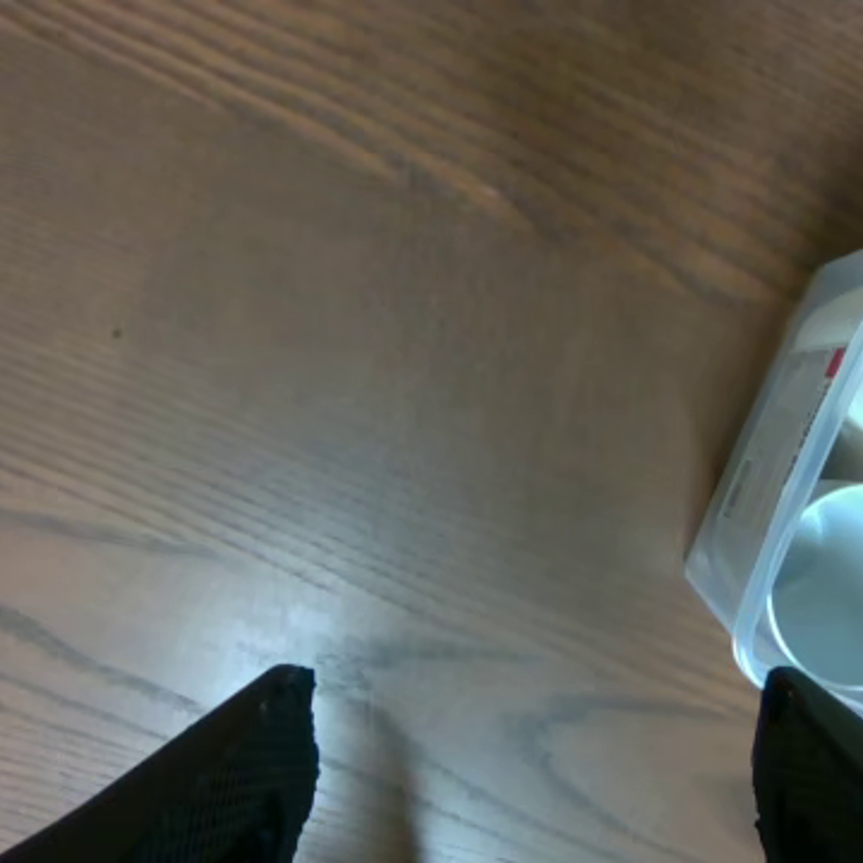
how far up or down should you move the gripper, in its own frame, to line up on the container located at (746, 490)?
down 0.092m
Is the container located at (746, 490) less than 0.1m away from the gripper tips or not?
nope
